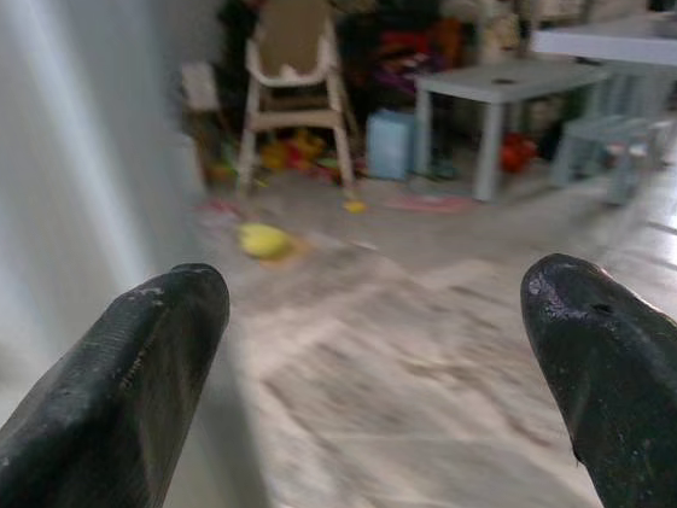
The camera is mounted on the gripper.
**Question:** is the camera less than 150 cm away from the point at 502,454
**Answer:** Yes.

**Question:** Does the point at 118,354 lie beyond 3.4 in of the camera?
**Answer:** No.

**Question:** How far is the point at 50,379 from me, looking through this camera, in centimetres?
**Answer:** About 6.7 cm.

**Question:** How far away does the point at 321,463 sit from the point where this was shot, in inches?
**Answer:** About 37.9 in.

